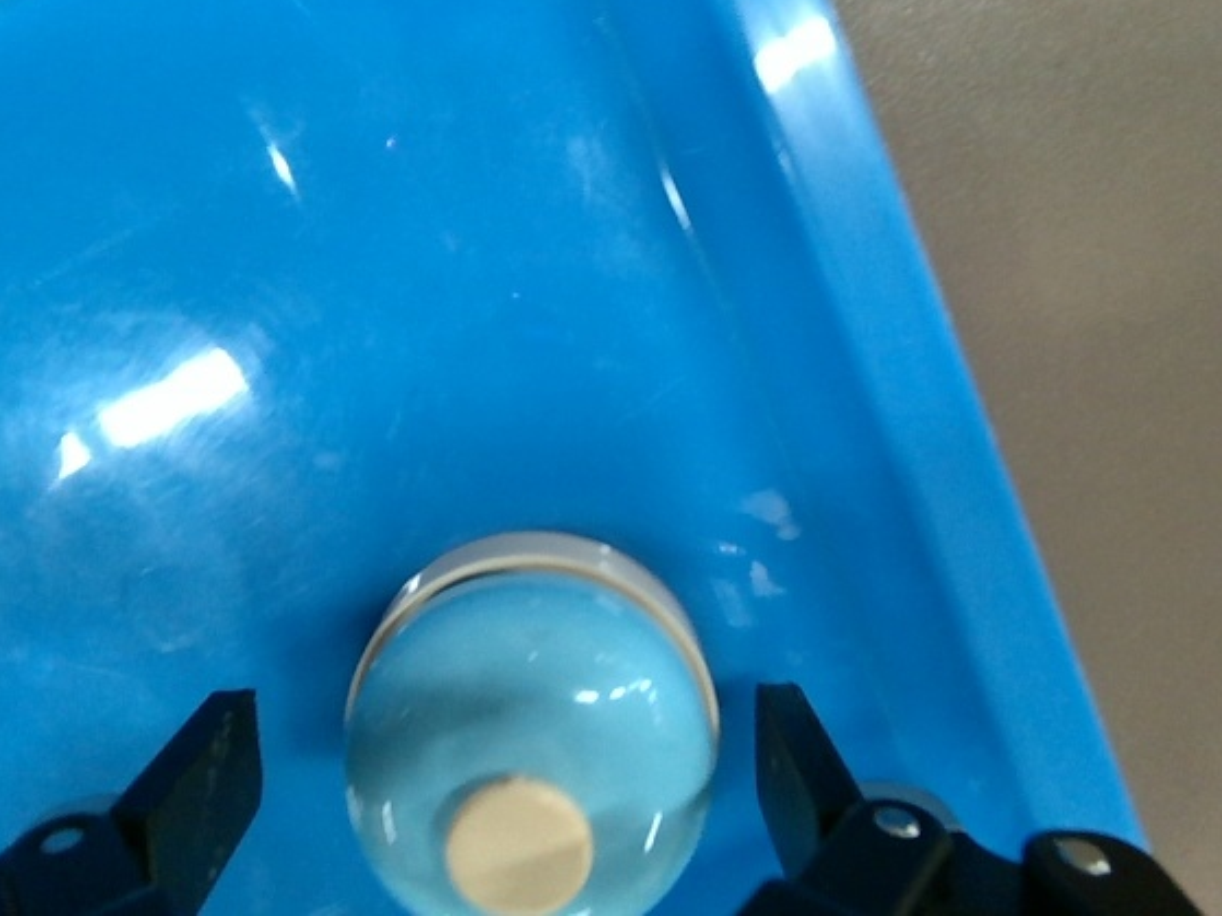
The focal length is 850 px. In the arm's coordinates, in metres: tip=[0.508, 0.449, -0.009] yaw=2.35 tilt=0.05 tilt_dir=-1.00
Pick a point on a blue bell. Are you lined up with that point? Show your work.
Blue bell: pixel (525, 744)
Where the gripper would land: (506, 702)
Offset right in the picture: about 0.008 m
Offset up in the picture: about 0.013 m (measured parallel to the ground, though from here the point appears below the landing spot)
Picture right, in the arm's axes = (cos(yaw), sin(yaw)) = (cos(2.35), sin(2.35)) = (-0.703, 0.711)
Picture up, in the arm's axes = (-sin(yaw), cos(yaw)) = (-0.711, -0.703)
Move = offset right * picture right + offset up * picture up = 0.008 * (-0.703, 0.711) + 0.013 * (-0.711, -0.703) = (-0.015, -0.003) m
Target = tip + move = (0.508, 0.449) + (-0.015, -0.003) = (0.493, 0.446) m
Length of the move = sqrt((-0.015)^2 + (-0.003)^2) = 0.015 m
Lined up (within 0.02 m)? 0.015 < 0.02, so yes
